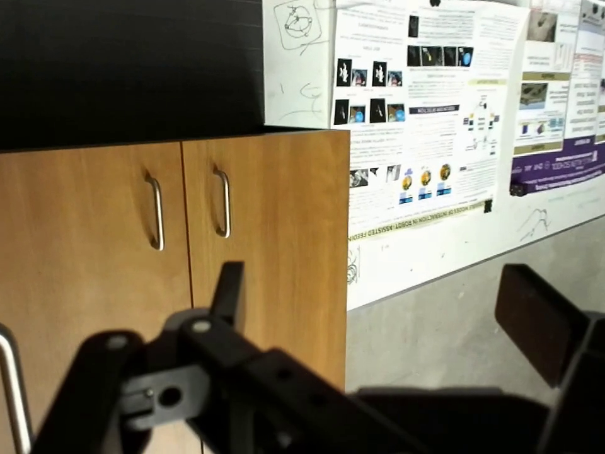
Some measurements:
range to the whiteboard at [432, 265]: 1.74 meters.
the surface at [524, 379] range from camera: 2.35 meters.
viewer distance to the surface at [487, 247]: 1.94 meters.
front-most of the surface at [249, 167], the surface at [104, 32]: The surface at [249, 167].
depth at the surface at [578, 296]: 2.55 meters.
